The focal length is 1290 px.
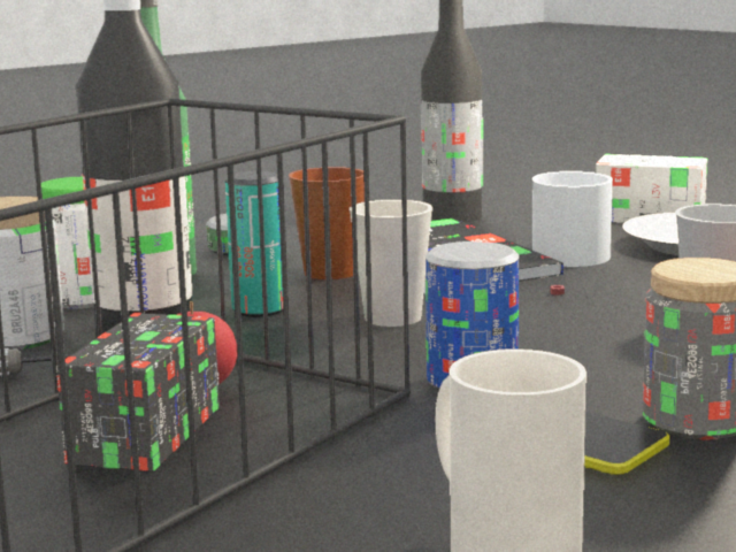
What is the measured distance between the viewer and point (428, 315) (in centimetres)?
102.6

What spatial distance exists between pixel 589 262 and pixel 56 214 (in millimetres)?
561

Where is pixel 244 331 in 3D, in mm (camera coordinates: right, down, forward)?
(-114, 52, 1200)

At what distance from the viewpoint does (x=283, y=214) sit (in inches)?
33.81

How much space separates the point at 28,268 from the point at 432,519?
1.649 feet

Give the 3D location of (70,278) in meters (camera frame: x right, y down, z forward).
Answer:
(-0.291, 0.003, 1.273)

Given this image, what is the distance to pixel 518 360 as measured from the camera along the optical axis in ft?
2.513

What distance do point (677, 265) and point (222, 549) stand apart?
0.393 meters

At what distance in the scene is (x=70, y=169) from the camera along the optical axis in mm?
2046

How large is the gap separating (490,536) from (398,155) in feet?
4.679

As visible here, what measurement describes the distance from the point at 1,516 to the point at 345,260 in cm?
71.1

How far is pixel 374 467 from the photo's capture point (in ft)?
2.922

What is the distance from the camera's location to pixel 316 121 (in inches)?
98.54

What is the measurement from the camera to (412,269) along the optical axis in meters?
1.190

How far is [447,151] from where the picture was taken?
5.232ft

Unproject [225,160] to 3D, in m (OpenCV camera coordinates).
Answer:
(-0.088, -0.072, 0.803)

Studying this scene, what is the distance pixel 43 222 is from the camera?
3.270ft
